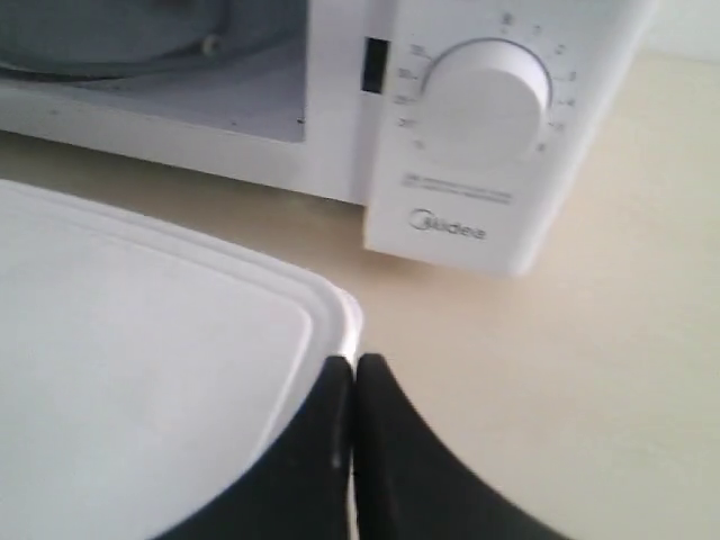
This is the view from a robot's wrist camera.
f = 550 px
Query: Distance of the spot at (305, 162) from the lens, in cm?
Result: 28.8 cm
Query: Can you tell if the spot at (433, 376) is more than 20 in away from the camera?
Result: no
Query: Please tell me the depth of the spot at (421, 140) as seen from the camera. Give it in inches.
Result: 8.3 in
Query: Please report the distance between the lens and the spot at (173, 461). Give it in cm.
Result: 21.6 cm
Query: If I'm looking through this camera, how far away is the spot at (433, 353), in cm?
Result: 25.8 cm
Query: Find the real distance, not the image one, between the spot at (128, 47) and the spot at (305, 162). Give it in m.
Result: 0.141 m
